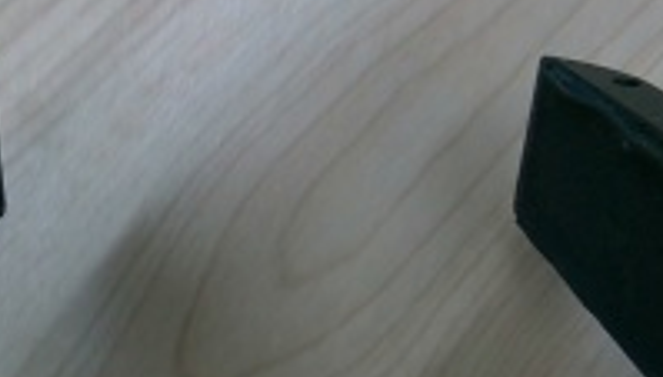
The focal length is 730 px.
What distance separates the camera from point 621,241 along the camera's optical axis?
86mm

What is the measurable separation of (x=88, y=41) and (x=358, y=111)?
50 mm

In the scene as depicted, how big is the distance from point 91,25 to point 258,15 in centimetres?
3.1

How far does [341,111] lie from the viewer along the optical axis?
0.12m

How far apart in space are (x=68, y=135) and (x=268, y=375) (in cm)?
5.2

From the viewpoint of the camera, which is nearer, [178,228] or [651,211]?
[651,211]

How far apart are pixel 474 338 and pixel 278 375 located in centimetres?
2.9

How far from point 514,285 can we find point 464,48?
3.8 centimetres

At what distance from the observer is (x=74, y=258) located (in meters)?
0.12

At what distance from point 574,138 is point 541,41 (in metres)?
0.04

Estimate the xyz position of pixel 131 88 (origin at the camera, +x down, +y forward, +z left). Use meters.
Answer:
(-0.017, 0.122, 0.035)

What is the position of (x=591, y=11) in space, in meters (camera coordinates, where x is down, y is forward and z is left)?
(-0.029, 0.123, -0.041)

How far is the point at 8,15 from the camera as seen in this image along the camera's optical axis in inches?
4.99

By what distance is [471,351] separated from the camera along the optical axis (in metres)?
0.11

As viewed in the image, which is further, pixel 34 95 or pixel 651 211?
pixel 34 95

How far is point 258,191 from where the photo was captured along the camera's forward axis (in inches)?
4.61

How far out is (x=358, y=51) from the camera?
0.402ft

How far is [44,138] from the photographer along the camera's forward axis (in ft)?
0.40

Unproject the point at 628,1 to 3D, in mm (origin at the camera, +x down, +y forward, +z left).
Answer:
(-30, 123, -47)

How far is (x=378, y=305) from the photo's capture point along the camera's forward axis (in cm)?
11.2

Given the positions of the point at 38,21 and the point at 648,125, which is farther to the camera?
the point at 38,21
